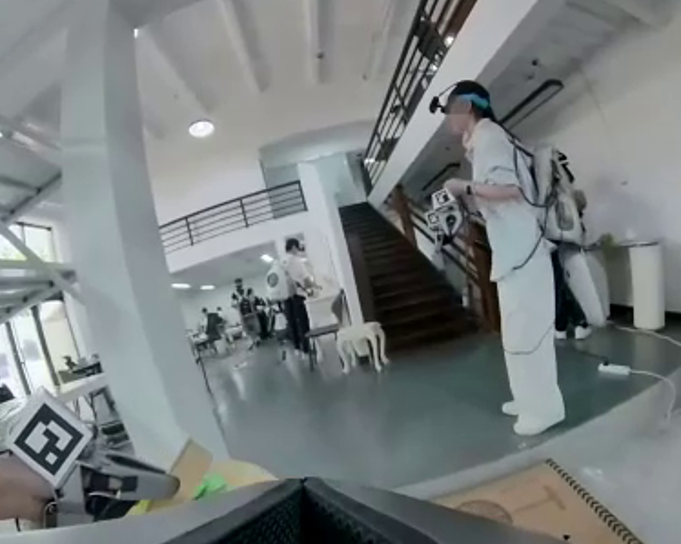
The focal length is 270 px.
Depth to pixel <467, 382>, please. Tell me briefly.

Looking through the camera, pixel <467, 382> is about 172 cm away.

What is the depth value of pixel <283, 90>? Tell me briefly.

In camera coordinates, pixel <283, 90> has a depth of 608 cm.

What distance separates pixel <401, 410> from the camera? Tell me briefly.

From the viewpoint of this photo, pixel <401, 410> is 155 cm away.

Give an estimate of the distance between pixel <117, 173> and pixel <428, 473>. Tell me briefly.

Pixel <117, 173> and pixel <428, 473> sit about 162 cm from each other.

